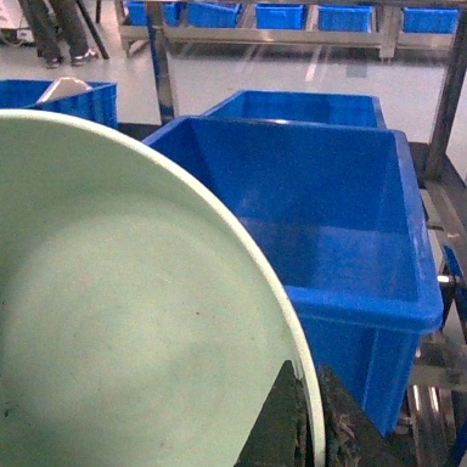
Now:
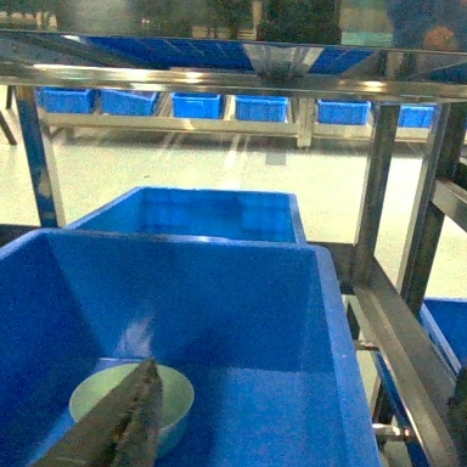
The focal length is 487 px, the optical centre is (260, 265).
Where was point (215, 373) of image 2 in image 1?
[311, 228]
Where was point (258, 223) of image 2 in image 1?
[343, 123]
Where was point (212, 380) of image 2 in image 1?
[308, 232]
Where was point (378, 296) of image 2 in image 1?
[446, 187]
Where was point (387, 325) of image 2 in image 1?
[452, 210]
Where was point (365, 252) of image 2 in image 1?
[438, 149]
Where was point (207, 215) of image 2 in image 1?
[299, 116]
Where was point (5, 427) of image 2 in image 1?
hidden
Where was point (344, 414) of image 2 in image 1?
[407, 212]
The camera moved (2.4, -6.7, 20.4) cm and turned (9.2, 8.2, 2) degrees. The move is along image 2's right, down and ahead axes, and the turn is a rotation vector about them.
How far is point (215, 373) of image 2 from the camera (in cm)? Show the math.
Same point in image 1: (311, 228)
Lens distortion: small
Corrected for the turn = (311, 228) rotated by (-9.2, -8.2, -2) degrees = (241, 306)
Parallax in y = 306 - 373 = -67 px
Pixels from centre = 306 - 265 = 41 px
Depth = (focal length · move down - pixels from centre · move ahead) / parallax = (487 · (-6.7) - 41 · 20.4) / (-67) = (-3262.9 - 836.4) / (-67) = -4099.3 / (-67) = 61.2 cm
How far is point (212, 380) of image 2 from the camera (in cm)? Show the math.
Same point in image 1: (308, 232)
Lens distortion: small
Corrected for the turn = (308, 232) rotated by (-9.2, -8.2, -2) degrees = (238, 310)
Parallax in y = 310 - 380 = -70 px
Pixels from centre = 310 - 265 = 45 px
Depth = (focal length · move down - pixels from centre · move ahead) / parallax = (487 · (-6.7) - 45 · 20.4) / (-70) = (-3262.9 - 918) / (-70) = -4180.9 / (-70) = 59.7 cm
